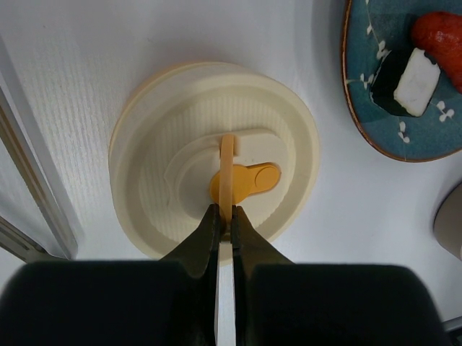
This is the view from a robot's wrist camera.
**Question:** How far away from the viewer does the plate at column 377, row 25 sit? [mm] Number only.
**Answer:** 194

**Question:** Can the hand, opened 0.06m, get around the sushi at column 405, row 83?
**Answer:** Yep

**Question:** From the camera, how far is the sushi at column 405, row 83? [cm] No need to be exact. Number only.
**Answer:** 19

